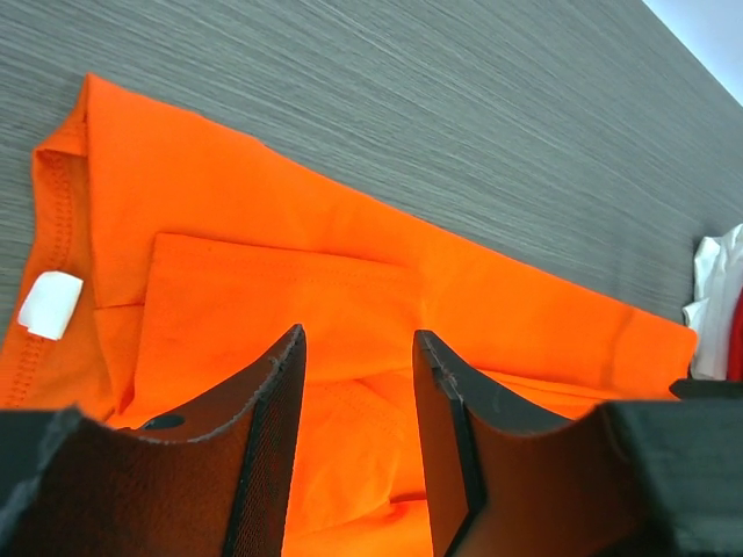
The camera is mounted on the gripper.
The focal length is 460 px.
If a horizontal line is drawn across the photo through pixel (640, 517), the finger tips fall above it.
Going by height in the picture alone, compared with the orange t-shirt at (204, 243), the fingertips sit lower.
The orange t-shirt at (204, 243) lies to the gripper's left.
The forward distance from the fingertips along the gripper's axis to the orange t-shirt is 6.7 cm.
